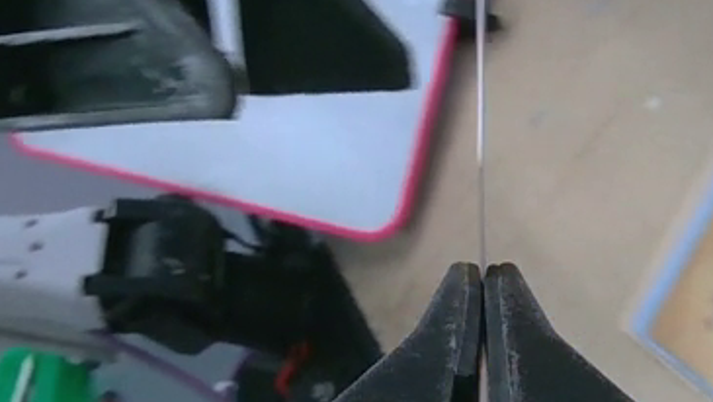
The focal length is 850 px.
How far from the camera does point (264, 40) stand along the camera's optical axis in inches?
11.23

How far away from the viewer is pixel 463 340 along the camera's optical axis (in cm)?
10.2

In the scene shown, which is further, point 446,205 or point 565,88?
point 446,205

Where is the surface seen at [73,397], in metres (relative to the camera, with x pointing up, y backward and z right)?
(-0.198, -0.913, -0.280)

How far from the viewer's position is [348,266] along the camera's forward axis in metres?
0.61

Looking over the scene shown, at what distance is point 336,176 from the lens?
559 mm

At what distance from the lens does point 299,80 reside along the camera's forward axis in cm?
27.9

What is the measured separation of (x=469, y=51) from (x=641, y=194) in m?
0.19

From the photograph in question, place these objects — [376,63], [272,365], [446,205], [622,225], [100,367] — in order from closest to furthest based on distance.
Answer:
1. [376,63]
2. [622,225]
3. [446,205]
4. [272,365]
5. [100,367]

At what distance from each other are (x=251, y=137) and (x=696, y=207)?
1.017ft

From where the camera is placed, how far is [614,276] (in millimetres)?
401

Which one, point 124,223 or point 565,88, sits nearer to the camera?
point 565,88

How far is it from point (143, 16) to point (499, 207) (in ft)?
1.01

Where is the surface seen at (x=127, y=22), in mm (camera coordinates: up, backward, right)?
(44, -220, -55)

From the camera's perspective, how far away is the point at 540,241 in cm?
45.2

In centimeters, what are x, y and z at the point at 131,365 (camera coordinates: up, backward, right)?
(-16.1, -87.7, -21.5)

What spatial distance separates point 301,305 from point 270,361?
5.8cm

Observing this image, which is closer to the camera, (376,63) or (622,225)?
(376,63)

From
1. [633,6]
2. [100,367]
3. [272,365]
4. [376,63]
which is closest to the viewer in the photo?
[376,63]

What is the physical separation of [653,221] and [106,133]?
1.269 ft

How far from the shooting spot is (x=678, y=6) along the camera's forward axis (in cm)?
41.3

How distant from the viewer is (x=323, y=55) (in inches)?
10.58
